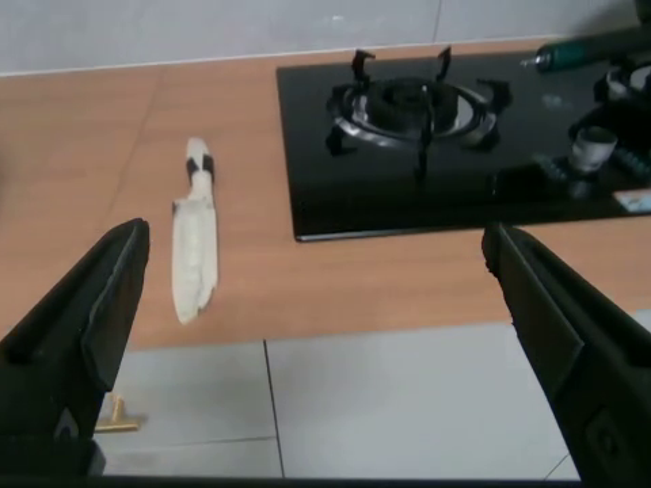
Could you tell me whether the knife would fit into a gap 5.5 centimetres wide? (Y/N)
Y
